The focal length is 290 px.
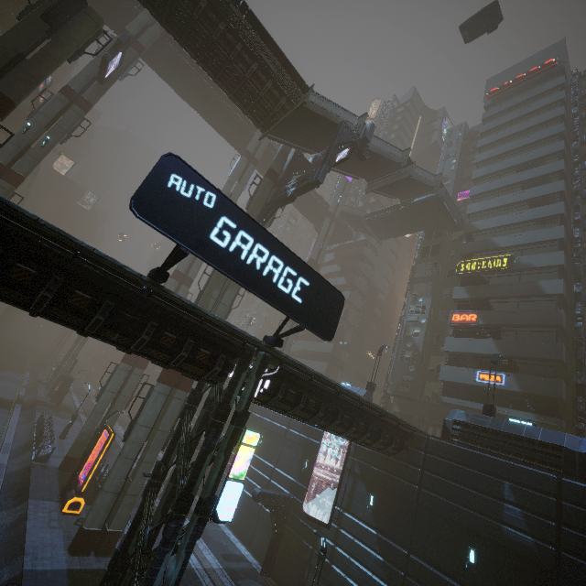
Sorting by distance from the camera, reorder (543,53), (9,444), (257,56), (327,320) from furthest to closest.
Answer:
1. (543,53)
2. (9,444)
3. (257,56)
4. (327,320)

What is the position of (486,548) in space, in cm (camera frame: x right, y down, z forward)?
(922, 1214, 1395)

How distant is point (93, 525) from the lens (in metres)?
15.8

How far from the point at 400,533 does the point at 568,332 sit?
22.2 metres

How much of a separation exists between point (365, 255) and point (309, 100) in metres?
31.7

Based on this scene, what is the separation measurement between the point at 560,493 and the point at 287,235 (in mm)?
69597

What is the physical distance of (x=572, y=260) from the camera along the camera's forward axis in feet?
87.4

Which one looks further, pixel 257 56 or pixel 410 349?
pixel 410 349

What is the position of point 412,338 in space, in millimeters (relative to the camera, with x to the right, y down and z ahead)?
(14044, 5327, 34438)

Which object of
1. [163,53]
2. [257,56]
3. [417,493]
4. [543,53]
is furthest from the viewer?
[543,53]

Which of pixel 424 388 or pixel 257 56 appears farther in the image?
pixel 424 388

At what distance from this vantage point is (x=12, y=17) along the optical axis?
36312 mm

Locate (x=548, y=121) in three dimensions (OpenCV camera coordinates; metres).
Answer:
(30.60, -20.53, 35.03)

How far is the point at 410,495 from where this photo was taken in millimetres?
16969

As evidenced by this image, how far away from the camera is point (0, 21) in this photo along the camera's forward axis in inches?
1444

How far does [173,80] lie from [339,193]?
89.3 feet

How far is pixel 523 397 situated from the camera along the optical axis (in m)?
23.7

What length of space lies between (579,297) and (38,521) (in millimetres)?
42012

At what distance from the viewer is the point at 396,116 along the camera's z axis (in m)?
66.5

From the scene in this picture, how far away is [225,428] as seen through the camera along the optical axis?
107ft

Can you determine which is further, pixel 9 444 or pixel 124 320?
pixel 9 444

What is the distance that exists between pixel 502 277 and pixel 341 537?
2723cm

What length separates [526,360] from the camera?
81.2ft
